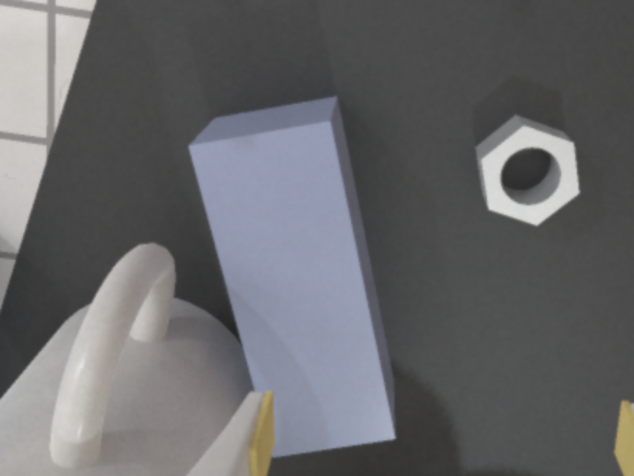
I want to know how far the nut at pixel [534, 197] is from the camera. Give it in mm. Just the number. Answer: 212
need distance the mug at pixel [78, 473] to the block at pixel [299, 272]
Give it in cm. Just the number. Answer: 7
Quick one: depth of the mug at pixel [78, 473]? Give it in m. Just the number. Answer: 0.17
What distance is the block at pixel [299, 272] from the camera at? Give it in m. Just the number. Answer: 0.20
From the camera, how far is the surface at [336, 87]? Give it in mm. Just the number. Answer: 212
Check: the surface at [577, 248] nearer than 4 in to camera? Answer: No.
